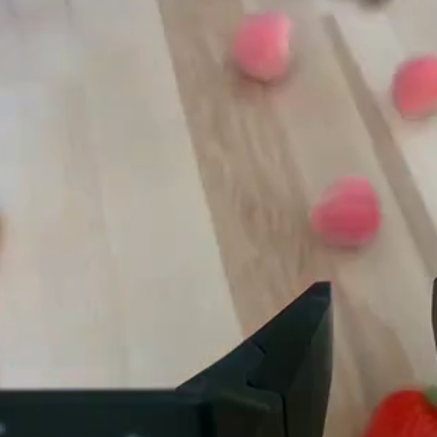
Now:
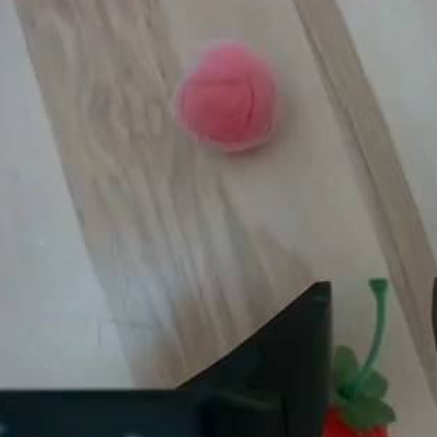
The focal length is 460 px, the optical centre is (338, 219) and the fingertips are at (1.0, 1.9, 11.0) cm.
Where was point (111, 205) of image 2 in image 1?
[254, 280]
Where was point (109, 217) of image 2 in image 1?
[253, 288]
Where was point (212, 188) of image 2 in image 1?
[328, 272]
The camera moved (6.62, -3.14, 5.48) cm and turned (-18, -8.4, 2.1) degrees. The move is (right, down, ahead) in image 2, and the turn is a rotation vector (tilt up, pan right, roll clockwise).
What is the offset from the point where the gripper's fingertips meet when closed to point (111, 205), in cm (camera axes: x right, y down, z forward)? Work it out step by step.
Match in image 1: (254, 280)
Lens distortion: small
With the camera's turn undone = (254, 280) rotated by (18, 8.4, -2.1) degrees = (322, 136)
Shift in x = 322 − 111 = 211 px
Pixels from centre = 322 − 338 = -16 px
Depth = (focal length × move right − pixels from centre × move ahead) ÷ shift = (460 × 6.62 − (-16) × 5.48) ÷ 211 = (3045.2 − (-87.68)) ÷ 211 = 3132.88 ÷ 211 = 14.8 cm
Right of the camera = (x − centre x) × depth ÷ focal length = (111 − 338) × 14.8 ÷ 460 = -7.3 cm
Down from the camera = (y − centre y) × depth ÷ focal length = (205 − 219) × 14.8 ÷ 460 = -0.5 cm
From the fingertips = (right, down, depth) − fingertips = (-7.3, -0.5, 14.8) − (1.0, 1.9, 11.0) = (-8.3, -2.4, 3.8) cm
Between the fingers? no
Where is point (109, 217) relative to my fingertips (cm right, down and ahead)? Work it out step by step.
Match in image 1: (253, 288)
Lens distortion: small
With the camera's turn undone = (253, 288) rotated by (18, 8.4, -2.1) degrees = (322, 144)
Shift in x = 322 − 109 = 213 px
Pixels from centre = 322 − 338 = -16 px
Depth = (focal length × move right − pixels from centre × move ahead) ÷ shift = (460 × 6.62 − (-16) × 5.48) ÷ 213 = (3045.2 − (-87.68)) ÷ 213 = 3132.88 ÷ 213 = 14.7 cm
Right of the camera = (x − centre x) × depth ÷ focal length = (109 − 338) × 14.7 ÷ 460 = -7.3 cm
Down from the camera = (y − centre y) × depth ÷ focal length = (217 − 219) × 14.7 ÷ 460 = -0.1 cm
From the fingertips = (right, down, depth) − fingertips = (-7.3, -0.1, 14.7) − (1.0, 1.9, 11.0) = (-8.3, -2.0, 3.7) cm
Between the fingers? no
